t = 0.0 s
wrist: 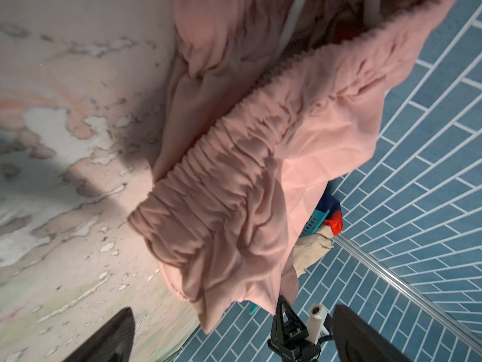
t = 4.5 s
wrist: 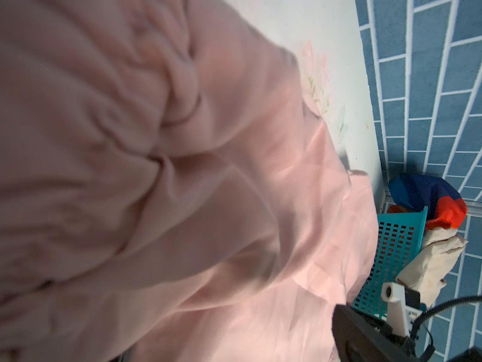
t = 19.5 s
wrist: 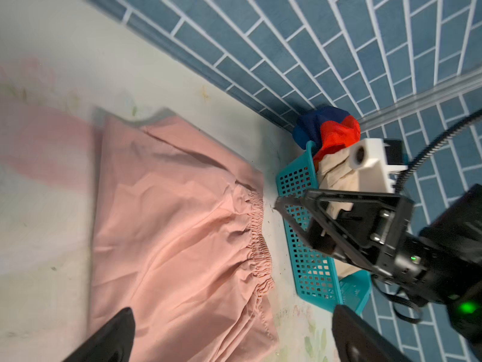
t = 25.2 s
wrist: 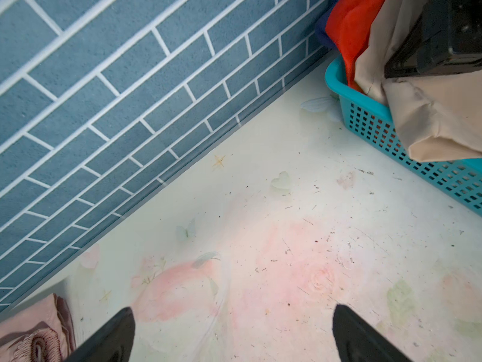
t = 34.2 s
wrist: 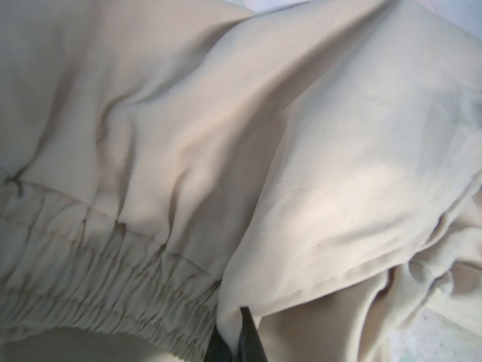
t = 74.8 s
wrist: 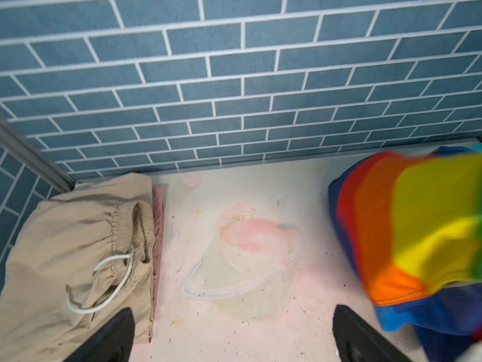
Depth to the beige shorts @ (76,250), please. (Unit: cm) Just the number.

33.7

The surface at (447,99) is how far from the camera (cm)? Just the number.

51.0

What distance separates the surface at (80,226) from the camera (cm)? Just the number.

35.5

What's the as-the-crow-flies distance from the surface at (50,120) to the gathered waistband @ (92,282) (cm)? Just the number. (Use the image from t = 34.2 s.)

7.8

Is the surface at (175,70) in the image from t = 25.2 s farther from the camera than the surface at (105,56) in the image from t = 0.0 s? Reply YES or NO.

YES

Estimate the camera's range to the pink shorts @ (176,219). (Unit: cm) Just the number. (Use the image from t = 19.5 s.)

26.5

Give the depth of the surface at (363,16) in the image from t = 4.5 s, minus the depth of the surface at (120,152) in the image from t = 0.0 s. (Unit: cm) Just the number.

20.8

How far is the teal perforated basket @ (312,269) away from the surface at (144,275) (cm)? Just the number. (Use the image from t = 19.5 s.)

34.3

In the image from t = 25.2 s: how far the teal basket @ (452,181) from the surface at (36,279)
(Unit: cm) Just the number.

76.6

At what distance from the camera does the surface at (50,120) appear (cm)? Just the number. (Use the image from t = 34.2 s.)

9.8

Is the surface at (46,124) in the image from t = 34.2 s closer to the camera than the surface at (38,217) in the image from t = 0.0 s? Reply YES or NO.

NO

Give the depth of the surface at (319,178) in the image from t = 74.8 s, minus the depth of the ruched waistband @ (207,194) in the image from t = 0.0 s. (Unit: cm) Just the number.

45.4

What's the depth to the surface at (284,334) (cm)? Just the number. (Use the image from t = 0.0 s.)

37.9

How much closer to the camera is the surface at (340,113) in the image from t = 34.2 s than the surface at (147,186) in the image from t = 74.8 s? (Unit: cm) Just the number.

33.6

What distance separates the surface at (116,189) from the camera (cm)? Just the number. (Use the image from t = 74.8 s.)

43.9

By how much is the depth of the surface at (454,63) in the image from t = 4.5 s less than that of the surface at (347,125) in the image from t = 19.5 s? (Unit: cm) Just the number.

15.8

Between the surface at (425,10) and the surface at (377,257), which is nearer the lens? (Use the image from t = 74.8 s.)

surface at (377,257)

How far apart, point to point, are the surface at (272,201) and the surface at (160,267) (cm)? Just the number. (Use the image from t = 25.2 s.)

23.3

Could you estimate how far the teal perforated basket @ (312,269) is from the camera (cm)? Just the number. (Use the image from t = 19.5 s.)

42.6

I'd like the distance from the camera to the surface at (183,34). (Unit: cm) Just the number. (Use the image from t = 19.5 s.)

34.7

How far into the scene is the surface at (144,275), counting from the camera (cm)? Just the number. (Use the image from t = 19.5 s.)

21.5

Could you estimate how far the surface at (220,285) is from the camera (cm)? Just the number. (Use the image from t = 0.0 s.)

7.7

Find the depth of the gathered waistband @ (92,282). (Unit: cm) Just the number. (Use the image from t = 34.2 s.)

9.7

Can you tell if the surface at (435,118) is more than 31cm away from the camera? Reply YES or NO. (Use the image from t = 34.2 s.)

NO

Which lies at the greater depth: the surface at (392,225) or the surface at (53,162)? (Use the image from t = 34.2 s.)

surface at (392,225)

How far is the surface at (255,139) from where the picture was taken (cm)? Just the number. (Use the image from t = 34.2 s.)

12.2

